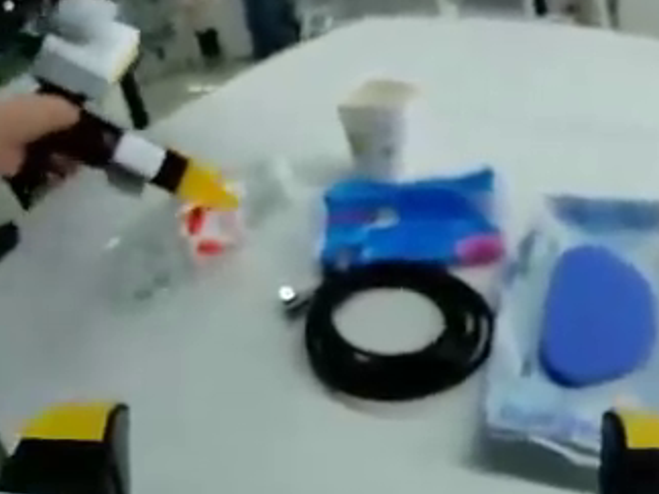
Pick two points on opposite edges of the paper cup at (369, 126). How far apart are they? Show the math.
Actual span ≈ 5.6 cm
Endpoints: (342, 122), (406, 133)
Span in pixels = √((406 − 342)² + (133 − 122)²) = 65 px
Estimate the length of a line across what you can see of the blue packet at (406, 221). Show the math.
Actual span ≈ 12.6 cm
Endpoints: (323, 229), (494, 214)
Span in pixels = √((494 − 323)² + (229 − 214)²) = 172 px
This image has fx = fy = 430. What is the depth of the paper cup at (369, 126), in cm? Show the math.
Depth = focal length × actual span / span in pixels = 430 × 5.6 / 65 = 37.0 cm
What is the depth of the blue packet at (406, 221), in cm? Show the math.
Depth = focal length × actual span / span in pixels = 430 × 12.6 / 172 = 31.5 cm
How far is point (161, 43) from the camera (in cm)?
476.5
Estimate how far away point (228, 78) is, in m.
3.824
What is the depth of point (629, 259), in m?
0.255
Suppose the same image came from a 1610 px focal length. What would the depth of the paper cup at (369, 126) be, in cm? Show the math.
Depth = focal length × actual span / span in pixels = 1610 × 5.6 / 65 = 138.7 cm
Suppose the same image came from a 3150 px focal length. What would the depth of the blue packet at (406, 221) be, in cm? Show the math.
Depth = focal length × actual span / span in pixels = 3150 × 12.6 / 172 = 230.8 cm
